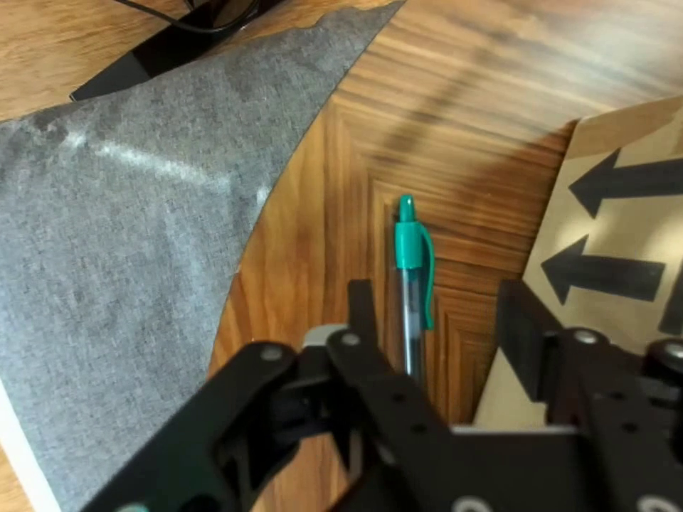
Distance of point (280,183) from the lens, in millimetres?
204 mm.
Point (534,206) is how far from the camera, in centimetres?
22.6 cm.
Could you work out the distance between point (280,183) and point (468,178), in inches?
3.1 in.
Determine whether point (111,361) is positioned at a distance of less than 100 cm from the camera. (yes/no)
Yes.
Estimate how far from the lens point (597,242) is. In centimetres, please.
18.5 cm.
